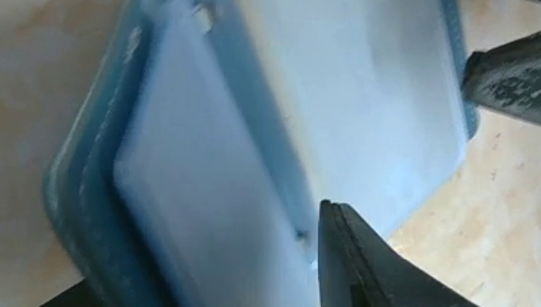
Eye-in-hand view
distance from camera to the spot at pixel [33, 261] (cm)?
It's about 13.5 cm away.
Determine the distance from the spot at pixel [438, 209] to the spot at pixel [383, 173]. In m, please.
About 0.047 m apart.
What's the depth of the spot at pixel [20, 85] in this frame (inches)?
Its depth is about 4.8 in.
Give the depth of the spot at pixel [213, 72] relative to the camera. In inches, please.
Roughly 5.0 in from the viewpoint.
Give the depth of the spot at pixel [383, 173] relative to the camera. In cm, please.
18.3 cm.
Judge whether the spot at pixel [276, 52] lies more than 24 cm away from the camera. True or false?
False
